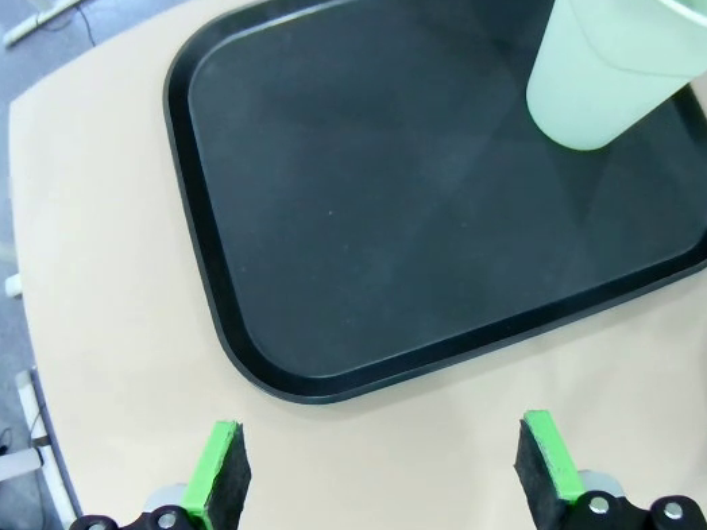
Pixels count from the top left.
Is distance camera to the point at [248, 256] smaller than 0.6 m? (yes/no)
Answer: Yes
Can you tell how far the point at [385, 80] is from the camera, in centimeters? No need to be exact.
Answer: 29
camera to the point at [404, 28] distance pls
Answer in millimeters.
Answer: 299
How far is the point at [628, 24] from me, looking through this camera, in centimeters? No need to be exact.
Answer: 15
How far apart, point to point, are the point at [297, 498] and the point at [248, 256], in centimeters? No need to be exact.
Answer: 15
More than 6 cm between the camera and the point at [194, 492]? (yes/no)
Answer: Yes
